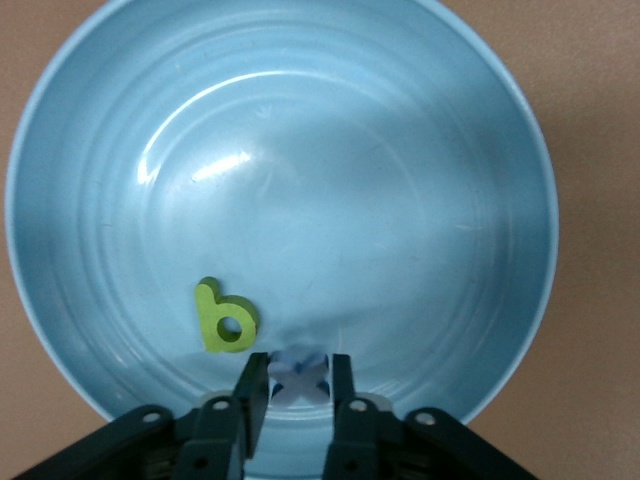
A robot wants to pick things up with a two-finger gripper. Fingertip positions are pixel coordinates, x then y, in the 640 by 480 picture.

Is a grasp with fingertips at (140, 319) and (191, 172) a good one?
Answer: No

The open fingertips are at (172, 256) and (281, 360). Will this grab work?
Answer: Yes

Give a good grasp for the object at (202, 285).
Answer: [[176, 315], [283, 311]]

